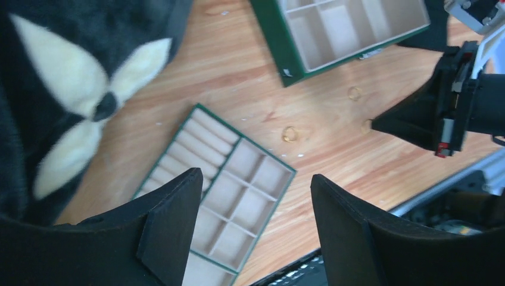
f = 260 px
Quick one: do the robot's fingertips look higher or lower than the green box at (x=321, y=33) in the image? Lower.
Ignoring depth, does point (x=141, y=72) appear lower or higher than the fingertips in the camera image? Higher.
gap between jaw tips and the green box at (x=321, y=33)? Roughly 29 centimetres.
